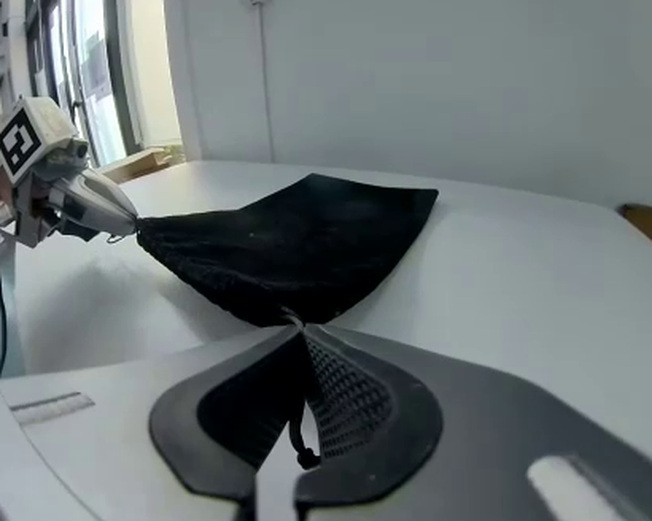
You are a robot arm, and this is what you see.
Comparing point column 436, row 240 and point column 404, row 134, the smaller distance from the camera belongs to point column 436, row 240.
Comparing point column 242, row 46 and point column 345, row 312, the smaller distance from the camera belongs to point column 345, row 312.
Comparing point column 334, row 86 and point column 280, row 153, the smaller distance from the camera belongs to point column 334, row 86.
